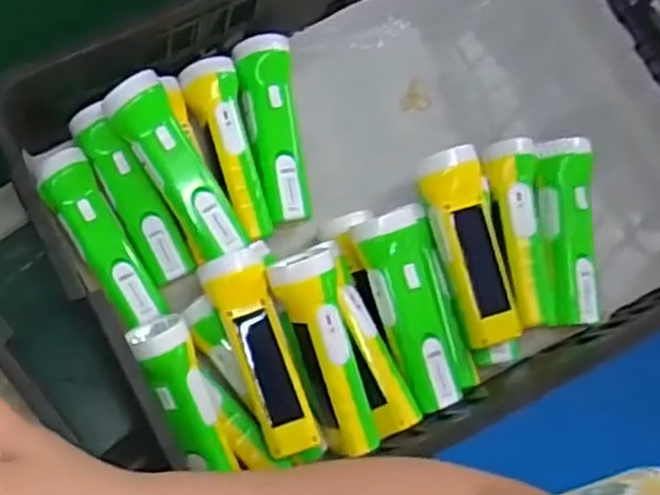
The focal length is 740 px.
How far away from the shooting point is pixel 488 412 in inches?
24.40

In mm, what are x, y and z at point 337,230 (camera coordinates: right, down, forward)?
(0, -12, 698)

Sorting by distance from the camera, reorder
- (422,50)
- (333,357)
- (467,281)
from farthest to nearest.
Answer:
(422,50)
(467,281)
(333,357)

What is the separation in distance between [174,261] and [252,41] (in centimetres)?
22.9

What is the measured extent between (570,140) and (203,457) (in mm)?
489

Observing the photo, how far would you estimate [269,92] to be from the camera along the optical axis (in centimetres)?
72.6

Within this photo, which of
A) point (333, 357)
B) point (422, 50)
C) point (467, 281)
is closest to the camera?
point (333, 357)

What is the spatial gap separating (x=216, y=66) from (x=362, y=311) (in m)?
0.270

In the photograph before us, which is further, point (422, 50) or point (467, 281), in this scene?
point (422, 50)

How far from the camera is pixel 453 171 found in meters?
0.706

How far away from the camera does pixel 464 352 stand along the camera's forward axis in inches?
27.76

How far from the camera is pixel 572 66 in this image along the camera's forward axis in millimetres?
872

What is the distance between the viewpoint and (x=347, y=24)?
83.1 cm

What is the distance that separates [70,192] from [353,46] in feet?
1.139

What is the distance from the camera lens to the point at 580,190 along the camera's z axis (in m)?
0.800

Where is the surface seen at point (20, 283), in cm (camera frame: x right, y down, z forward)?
(-29.4, 3.2, 65.8)

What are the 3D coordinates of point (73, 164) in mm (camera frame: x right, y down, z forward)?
(-233, -75, 650)

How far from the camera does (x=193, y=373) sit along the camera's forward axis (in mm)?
578

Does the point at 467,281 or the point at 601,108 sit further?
the point at 601,108

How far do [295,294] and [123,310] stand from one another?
15.1cm

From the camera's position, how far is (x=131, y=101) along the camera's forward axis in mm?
623

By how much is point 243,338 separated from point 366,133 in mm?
314
